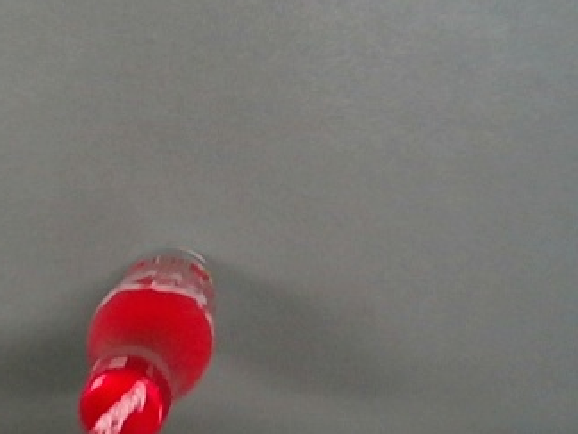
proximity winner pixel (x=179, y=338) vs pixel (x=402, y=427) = pixel (x=179, y=338)
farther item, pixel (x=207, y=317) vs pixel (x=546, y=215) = pixel (x=546, y=215)
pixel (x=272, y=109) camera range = 37 centimetres
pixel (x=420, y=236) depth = 38 centimetres
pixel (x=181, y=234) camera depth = 37 centimetres
